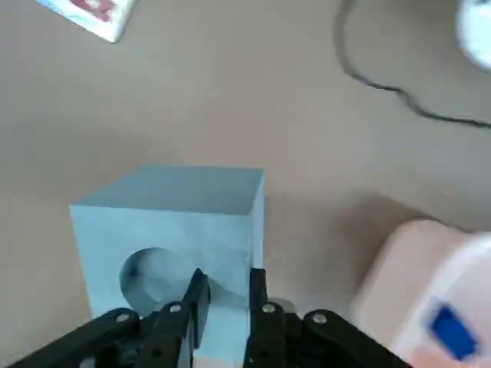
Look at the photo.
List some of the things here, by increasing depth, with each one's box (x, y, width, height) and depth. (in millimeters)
- white round object: [120, 248, 76, 68], 168 mm
- pink container: [353, 221, 138, 147], 305 mm
- black cable: [333, 0, 158, 129], 384 mm

